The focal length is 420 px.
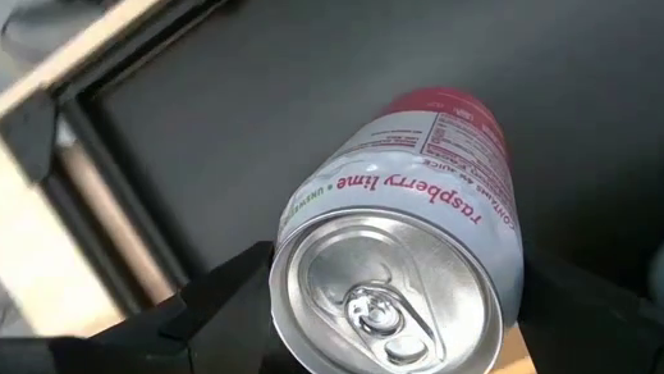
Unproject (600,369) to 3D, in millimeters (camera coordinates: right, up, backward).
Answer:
(46, -31, -68)

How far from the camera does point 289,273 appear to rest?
100 mm

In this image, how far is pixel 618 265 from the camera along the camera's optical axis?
0.304m

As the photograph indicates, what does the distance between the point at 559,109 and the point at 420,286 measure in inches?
10.53

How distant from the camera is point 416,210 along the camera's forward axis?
3.40 inches

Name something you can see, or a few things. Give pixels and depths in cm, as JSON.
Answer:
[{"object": "raspberry lime can", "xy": [404, 247], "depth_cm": 9.0}]

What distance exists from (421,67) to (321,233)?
9.88 inches

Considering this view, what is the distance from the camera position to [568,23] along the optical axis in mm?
290

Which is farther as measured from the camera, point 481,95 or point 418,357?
point 481,95

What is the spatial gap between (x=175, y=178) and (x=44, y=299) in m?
0.180

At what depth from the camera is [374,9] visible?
1.026 feet

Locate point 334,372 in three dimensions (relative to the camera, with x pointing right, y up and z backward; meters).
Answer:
(0.001, -0.047, -0.105)

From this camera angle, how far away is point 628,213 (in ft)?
0.977

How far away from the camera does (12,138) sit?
1.151 feet

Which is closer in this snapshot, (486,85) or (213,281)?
(213,281)

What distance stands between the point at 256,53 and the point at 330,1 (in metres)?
0.070

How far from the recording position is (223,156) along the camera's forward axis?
350mm
